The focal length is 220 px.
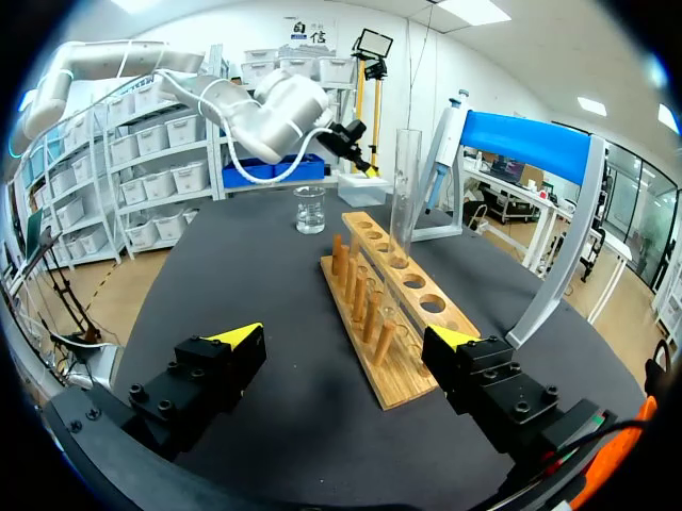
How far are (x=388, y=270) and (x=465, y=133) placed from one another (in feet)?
0.913

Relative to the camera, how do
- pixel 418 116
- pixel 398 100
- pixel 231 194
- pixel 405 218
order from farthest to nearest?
1. pixel 418 116
2. pixel 398 100
3. pixel 231 194
4. pixel 405 218

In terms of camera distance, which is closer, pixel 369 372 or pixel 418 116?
pixel 369 372

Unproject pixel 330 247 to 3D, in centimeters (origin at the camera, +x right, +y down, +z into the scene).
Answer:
(-2.6, -0.2, 40.6)

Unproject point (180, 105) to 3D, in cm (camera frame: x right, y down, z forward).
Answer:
(-149.3, -129.2, 130.6)

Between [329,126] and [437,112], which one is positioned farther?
[437,112]

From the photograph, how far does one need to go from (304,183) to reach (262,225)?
1.384 m

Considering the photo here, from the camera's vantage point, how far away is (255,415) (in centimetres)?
14.6

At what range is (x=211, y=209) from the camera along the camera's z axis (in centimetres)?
58.0

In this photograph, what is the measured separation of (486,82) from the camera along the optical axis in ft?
7.299

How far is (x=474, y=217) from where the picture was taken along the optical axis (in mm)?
1484

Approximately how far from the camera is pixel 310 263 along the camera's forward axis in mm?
360

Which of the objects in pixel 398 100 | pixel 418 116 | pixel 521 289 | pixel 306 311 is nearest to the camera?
pixel 306 311

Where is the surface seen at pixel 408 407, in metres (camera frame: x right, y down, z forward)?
(0.057, 0.144, 0.160)

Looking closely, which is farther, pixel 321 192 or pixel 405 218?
pixel 321 192

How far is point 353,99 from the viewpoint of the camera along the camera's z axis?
175.9 centimetres

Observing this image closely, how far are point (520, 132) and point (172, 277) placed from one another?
582mm

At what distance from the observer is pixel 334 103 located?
149.6cm

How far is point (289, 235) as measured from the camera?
1.446ft

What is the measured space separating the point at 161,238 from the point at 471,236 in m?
2.401

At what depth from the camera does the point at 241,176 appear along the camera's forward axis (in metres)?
1.576

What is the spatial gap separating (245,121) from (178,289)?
0.306 metres

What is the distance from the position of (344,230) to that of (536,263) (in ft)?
5.760
